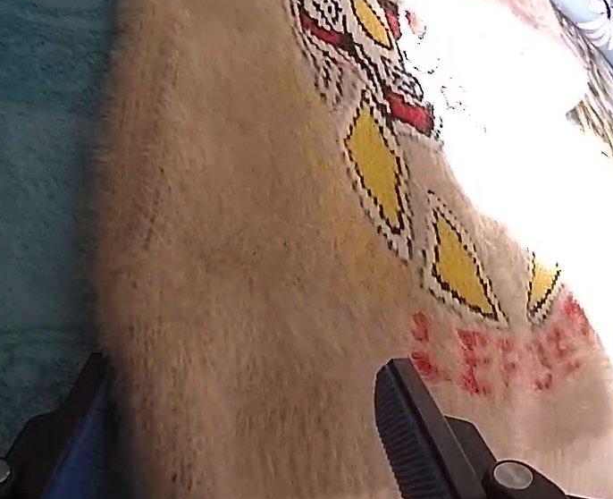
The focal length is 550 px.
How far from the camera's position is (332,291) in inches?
5.99

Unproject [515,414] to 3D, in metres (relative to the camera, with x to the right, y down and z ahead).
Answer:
(0.079, 0.062, 0.189)

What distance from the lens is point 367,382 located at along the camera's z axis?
14.7 centimetres

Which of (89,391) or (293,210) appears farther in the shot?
(293,210)

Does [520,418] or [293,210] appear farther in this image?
[520,418]

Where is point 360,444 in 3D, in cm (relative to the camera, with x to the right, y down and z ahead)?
(1.5, 5.0, 13.7)

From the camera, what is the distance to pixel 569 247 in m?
0.293

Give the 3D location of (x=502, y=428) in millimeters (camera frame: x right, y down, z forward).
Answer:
(71, 64, 181)

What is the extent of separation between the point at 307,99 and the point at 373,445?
0.112m

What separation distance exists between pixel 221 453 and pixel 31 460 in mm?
45

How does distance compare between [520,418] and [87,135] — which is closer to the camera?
[87,135]

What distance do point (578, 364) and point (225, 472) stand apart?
0.641 ft

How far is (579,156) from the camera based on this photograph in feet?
1.368

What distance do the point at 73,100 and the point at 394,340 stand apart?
0.116m

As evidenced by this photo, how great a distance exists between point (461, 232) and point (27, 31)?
170 mm

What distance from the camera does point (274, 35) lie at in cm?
18.7

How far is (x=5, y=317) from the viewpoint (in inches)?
4.30

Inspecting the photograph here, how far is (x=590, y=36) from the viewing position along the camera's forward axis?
73.7cm

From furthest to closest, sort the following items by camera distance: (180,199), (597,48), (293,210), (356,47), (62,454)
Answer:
(597,48)
(356,47)
(293,210)
(180,199)
(62,454)

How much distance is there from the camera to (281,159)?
16.0 cm

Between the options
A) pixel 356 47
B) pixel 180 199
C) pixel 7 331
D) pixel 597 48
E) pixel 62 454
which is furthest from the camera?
pixel 597 48

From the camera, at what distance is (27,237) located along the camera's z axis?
12.0cm

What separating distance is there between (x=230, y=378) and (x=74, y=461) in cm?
4.6
